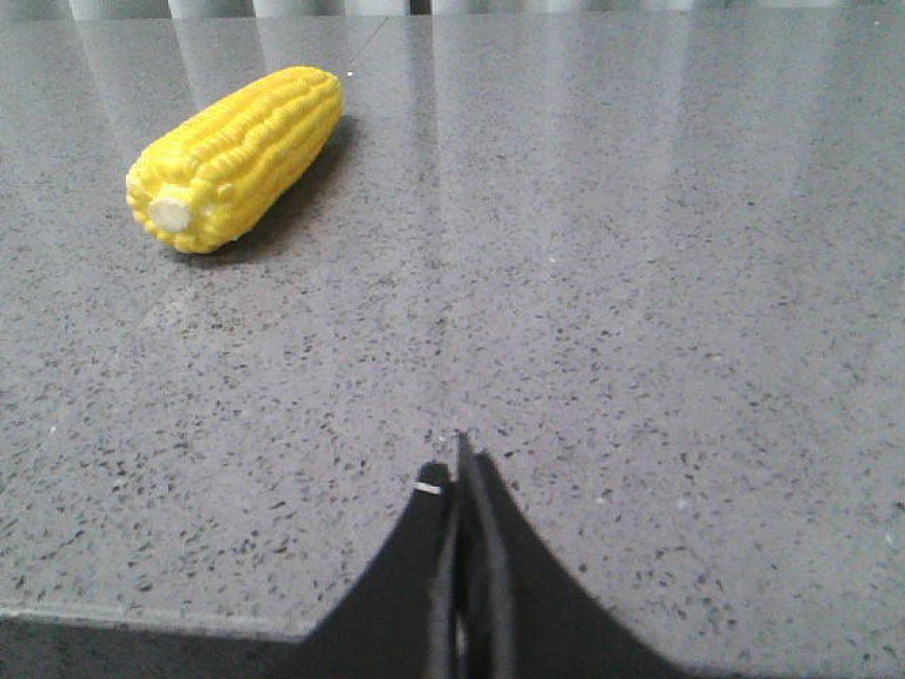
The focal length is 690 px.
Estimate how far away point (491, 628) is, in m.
0.07
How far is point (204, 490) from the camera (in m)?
0.18
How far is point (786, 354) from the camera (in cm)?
22.2
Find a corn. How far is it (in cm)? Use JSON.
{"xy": [202, 184], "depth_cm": 26.2}
